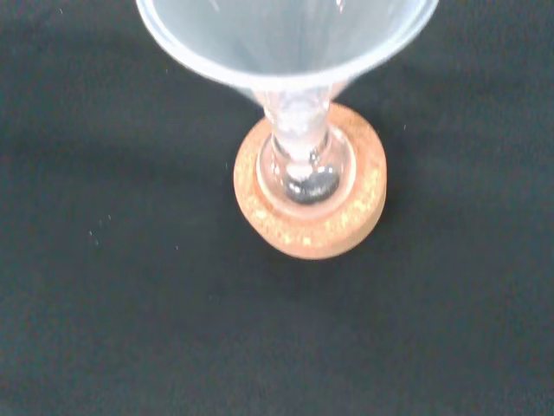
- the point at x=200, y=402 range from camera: 0.272 metres
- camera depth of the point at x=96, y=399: 0.282 metres
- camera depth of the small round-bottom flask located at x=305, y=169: 0.250 metres
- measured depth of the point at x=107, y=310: 0.295 metres
